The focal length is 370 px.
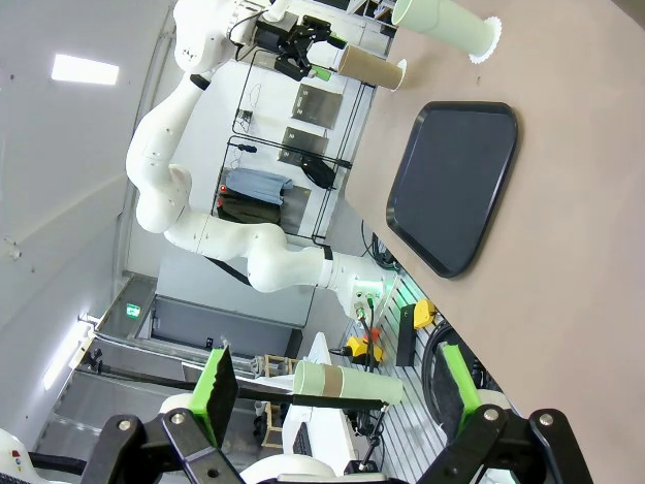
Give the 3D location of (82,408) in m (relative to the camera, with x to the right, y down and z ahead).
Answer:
(-2.237, 1.518, 2.712)

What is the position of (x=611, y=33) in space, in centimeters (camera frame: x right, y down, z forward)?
(31.7, -23.4, 27.4)

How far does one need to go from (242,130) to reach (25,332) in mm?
3040

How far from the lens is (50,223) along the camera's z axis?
2474 mm

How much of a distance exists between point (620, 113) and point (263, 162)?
13.531 ft

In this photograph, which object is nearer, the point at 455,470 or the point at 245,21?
the point at 455,470

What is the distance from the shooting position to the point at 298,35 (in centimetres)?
60.1

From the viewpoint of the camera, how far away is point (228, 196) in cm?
396.7

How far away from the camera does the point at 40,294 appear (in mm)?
2499

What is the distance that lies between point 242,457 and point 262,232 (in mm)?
3120

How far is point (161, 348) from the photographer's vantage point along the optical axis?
12.667ft

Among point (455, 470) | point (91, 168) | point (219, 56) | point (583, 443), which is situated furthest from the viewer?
point (91, 168)

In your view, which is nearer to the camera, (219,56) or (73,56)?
(219,56)

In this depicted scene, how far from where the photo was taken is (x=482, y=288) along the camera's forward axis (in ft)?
1.46

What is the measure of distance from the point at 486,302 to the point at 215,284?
4474 millimetres

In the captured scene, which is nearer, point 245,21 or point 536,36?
point 536,36

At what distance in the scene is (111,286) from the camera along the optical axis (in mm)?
4156

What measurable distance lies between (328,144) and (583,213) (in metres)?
4.06

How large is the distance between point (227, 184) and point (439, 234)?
3.62 m

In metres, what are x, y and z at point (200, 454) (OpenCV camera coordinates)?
(-0.029, 0.050, 0.076)

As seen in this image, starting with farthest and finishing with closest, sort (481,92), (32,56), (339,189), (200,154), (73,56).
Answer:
(339,189)
(200,154)
(73,56)
(32,56)
(481,92)

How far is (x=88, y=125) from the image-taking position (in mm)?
2792

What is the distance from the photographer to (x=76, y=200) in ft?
9.46
